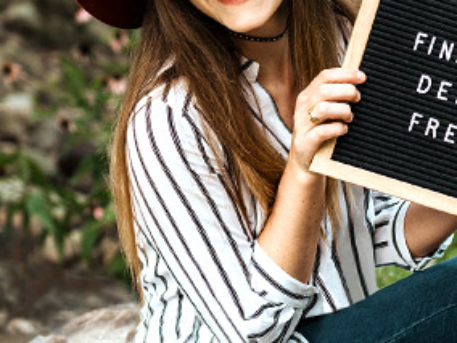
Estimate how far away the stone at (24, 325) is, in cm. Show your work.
Endpoints: (5, 326), (40, 330)
Real size ≈ 11.4 cm
Apparent size = √((40 − 5)² + (330 − 326)²) = 35 px
Focal length ≈ 1070 px
Distance from the camera = focal length × real size ÷ apparent size = 1070 × 11.4 ÷ 35 = 348.5 cm
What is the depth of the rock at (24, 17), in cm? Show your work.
Endpoints: (1, 16), (41, 16)
Real size ≈ 32.0 cm
Apparent size = 41 − 1 = 40 px
Distance from the camera = focal length × real size ÷ apparent size = 1070 × 32.0 ÷ 40 = 856.0 cm
